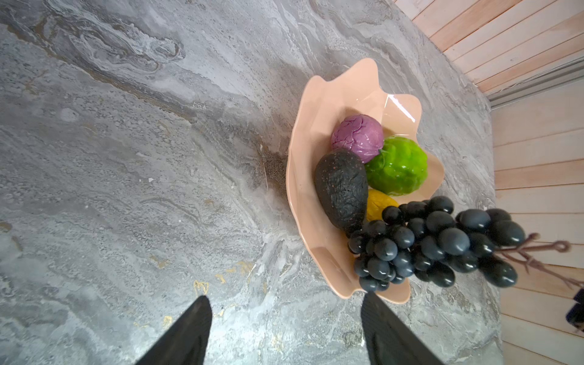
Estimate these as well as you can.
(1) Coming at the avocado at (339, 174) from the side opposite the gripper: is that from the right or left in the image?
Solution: right
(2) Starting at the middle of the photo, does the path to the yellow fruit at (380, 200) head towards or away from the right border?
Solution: towards
